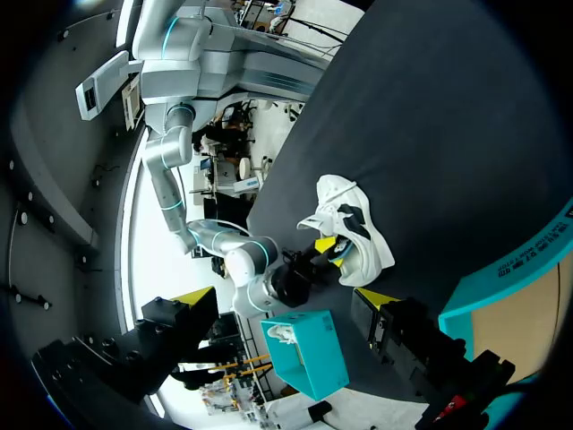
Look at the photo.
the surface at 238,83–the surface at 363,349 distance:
110 cm
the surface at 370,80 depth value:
33 cm
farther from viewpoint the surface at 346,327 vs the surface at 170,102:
The surface at 170,102
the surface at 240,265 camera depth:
50 cm
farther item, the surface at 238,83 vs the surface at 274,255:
The surface at 238,83
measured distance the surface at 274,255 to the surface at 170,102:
75 cm
